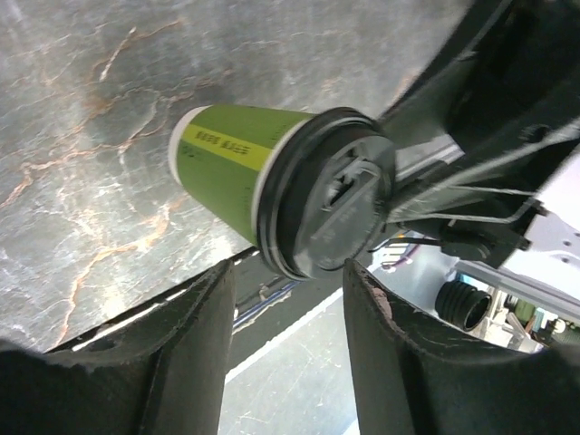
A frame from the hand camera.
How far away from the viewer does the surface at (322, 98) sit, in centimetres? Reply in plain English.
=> The depth is 33 cm.
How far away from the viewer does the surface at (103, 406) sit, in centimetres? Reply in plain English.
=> The depth is 5 cm.
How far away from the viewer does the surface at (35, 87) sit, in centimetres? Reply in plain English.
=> The depth is 18 cm.
